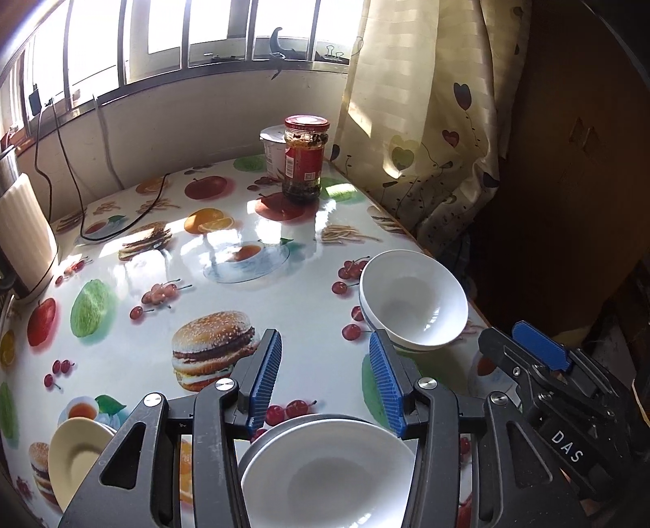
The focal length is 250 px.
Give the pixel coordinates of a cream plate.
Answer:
(77, 454)

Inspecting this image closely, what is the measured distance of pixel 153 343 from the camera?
21.0 centimetres

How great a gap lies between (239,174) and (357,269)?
0.312 meters

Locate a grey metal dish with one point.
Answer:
[264,442]

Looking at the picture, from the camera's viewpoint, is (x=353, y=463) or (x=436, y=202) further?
(x=436, y=202)

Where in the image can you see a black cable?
[121,231]

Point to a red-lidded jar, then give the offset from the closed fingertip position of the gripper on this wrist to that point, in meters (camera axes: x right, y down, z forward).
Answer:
(304, 159), offset (-0.027, -0.199, 0.204)

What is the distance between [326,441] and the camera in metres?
0.126

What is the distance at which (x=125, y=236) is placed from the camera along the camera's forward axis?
0.990 feet

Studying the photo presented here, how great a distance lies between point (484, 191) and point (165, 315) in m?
0.642

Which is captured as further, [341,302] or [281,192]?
[281,192]

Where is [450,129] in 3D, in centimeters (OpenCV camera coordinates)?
(31.6, -35.3, 48.5)

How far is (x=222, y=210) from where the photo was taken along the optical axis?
0.364 m

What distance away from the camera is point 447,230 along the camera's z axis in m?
0.523

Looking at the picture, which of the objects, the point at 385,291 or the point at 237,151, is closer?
the point at 385,291

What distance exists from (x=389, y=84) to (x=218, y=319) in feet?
1.656

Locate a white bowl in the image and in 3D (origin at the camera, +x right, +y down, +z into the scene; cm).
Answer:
(325, 475), at (0.1, 12.8, 11.9)

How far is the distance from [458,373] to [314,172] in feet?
1.096

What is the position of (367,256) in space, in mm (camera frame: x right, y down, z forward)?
(59, -21, 329)

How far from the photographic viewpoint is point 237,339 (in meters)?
0.231

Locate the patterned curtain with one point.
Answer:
[427,121]

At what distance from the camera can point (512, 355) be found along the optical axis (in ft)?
0.355

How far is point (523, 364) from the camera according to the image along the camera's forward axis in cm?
9.9
